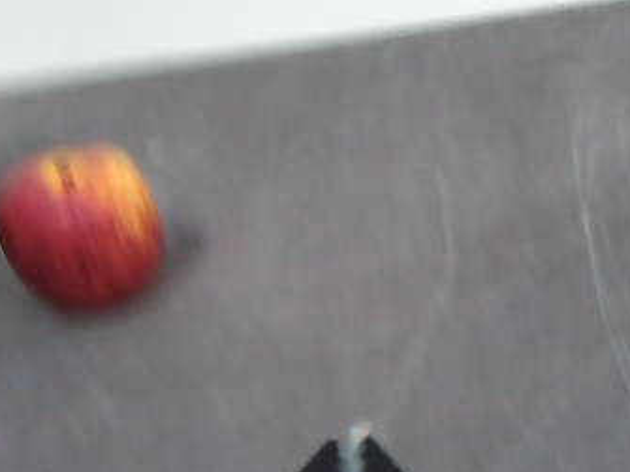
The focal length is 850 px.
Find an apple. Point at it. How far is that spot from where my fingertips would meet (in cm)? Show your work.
Where the fingertips would meet: pixel (352, 459), depth ≈ 13.4 cm
Apple: pixel (79, 220), depth ≈ 38.8 cm
Forward = object depth - fingertip depth = 38.8 - 13.4 = 25.4 cm
Right of the fingertips ≈ -12.5 cm
Down from the fingertips ≈ -6.0 cm
Total distance = √(forward² + right² + down²) = √(25.4² + (-12.5)² + (-6.0)²) = 28.9 cm
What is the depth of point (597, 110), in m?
0.55
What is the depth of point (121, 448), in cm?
34.0
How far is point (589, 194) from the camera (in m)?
0.46
